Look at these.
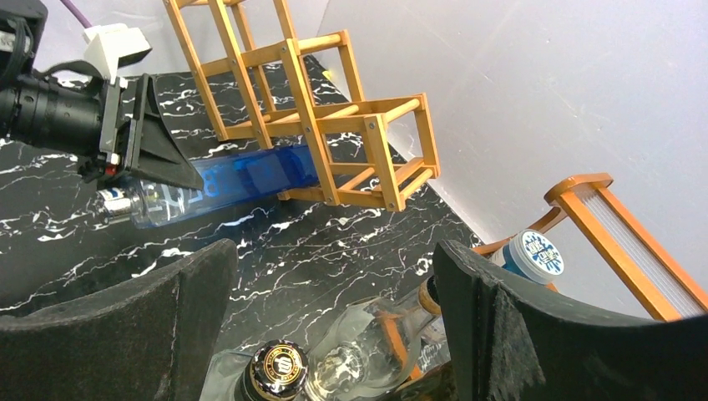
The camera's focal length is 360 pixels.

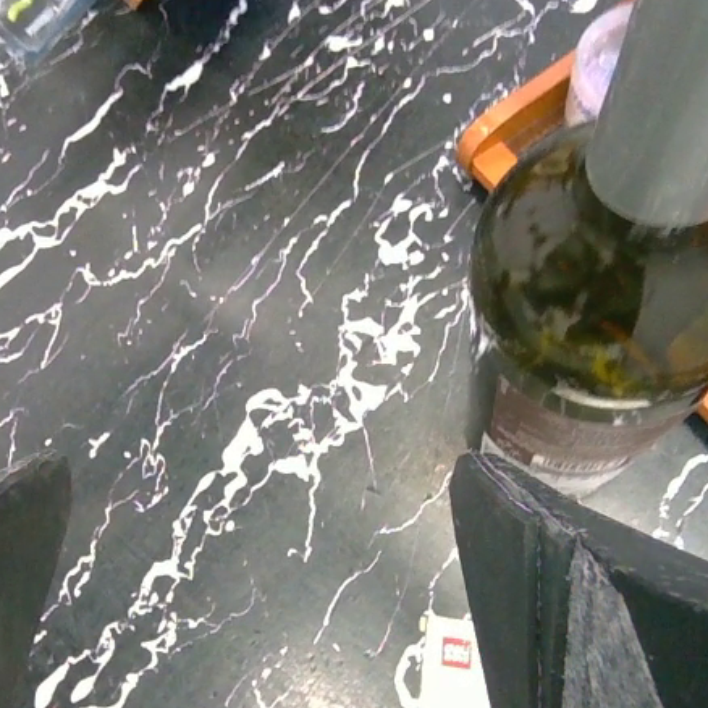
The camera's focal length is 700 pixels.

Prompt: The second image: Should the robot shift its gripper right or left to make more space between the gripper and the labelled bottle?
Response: Left.

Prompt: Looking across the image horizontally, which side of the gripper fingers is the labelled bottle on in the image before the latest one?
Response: Left.

